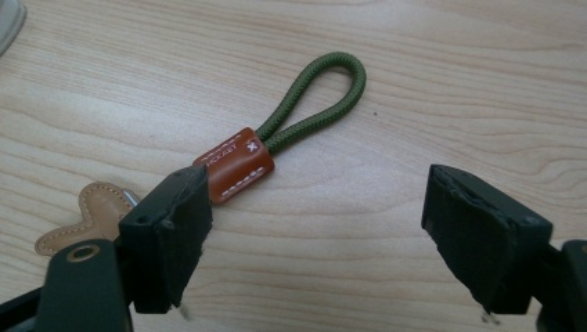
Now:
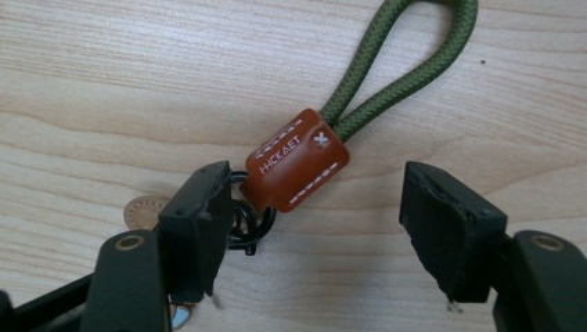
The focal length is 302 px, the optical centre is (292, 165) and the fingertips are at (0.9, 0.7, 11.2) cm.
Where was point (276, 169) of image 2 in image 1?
[215, 166]
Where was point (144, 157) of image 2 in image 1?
[111, 155]
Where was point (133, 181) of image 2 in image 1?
[96, 174]
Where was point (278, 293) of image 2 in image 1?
[204, 290]
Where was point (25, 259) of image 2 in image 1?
out of view
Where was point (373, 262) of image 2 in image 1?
[290, 265]
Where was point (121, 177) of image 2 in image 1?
[86, 169]
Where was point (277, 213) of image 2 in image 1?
[212, 208]
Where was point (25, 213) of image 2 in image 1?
out of view
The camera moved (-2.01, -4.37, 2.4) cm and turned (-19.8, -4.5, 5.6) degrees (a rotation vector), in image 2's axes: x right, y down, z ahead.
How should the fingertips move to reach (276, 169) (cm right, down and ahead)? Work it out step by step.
Same point in image 1: (215, 166)
Lens distortion: small
Corrected for the turn = (215, 166) rotated by (19.8, 4.5, -5.6) degrees = (232, 65)
Shift in y = 65 - 169 = -104 px
Pixels from centre = 65 - 165 = -100 px
Depth = (focal length * move down - pixels from centre * move ahead) / shift = (302 * (-4.37) - (-100) * 2.4) / (-104) = (-1319.74 - (-240)) / (-104) = -1079.74 / (-104) = 10.4 cm
Right of the camera = (x - centre x) * depth / focal length = (276 - 292) * 10.4 / 302 = -0.6 cm
Down from the camera = (y - centre y) * depth / focal length = (169 - 165) * 10.4 / 302 = 0.1 cm
Offset = (right, down, depth) - fingertips = (-0.6, 0.1, 10.4) - (0.9, 0.7, 11.2) = (-1.5, -0.6, -0.8) cm
Between the fingers? yes
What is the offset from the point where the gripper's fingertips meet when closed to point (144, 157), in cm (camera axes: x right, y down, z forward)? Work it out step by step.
Same point in image 1: (111, 155)
Lens distortion: small
Corrected for the turn = (111, 155) rotated by (19.8, 4.5, -5.6) degrees = (127, 66)
Shift in y = 66 - 157 = -91 px
Pixels from centre = 66 - 165 = -99 px
Depth = (focal length * move down - pixels from centre * move ahead) / shift = (302 * (-4.37) - (-99) * 2.4) / (-91) = (-1319.74 - (-237.6)) / (-91) = -1082.14 / (-91) = 11.9 cm
Right of the camera = (x - centre x) * depth / focal length = (144 - 292) * 11.9 / 302 = -5.8 cm
Down from the camera = (y - centre y) * depth / focal length = (157 - 165) * 11.9 / 302 = -0.3 cm
Offset = (right, down, depth) - fingertips = (-5.8, -0.3, 11.9) - (0.9, 0.7, 11.2) = (-6.7, -1.0, 0.7) cm
Between the fingers? no
